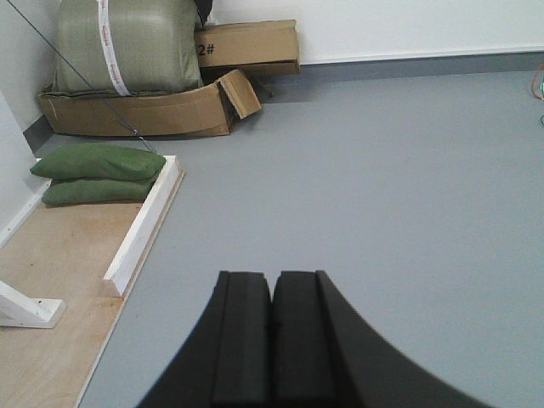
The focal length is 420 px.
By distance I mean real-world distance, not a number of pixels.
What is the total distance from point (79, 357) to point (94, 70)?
3.987 feet

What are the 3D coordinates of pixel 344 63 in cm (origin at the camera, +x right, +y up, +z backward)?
(40.7, 70.0, -233.3)

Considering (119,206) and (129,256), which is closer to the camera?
(129,256)

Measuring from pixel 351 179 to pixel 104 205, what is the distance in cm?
97.3

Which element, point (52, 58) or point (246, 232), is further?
point (52, 58)

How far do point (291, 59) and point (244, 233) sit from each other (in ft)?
3.188

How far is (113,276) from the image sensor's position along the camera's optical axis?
1.242 meters

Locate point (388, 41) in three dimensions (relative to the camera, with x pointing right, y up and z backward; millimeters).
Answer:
(626, 790, -2246)

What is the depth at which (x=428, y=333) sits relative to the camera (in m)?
1.099

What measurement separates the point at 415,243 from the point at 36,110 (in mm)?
1886

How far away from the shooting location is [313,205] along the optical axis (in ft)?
5.098

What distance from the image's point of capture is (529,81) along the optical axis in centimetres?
215.4

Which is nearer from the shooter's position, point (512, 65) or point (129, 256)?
point (129, 256)

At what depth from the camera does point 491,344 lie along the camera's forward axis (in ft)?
3.464

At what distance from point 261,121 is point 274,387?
81.52 inches

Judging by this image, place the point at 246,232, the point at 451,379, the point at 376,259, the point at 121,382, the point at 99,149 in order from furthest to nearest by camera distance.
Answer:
the point at 99,149
the point at 246,232
the point at 376,259
the point at 121,382
the point at 451,379

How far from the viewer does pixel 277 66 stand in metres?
2.066

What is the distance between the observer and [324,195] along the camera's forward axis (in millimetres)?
1592

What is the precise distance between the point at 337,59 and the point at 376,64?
210 millimetres

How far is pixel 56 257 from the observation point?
1.449m

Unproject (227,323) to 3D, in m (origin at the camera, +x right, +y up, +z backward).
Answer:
(-0.011, -0.034, -0.107)

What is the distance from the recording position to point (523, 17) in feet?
6.904

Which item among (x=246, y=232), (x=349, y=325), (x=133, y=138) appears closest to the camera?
(x=349, y=325)
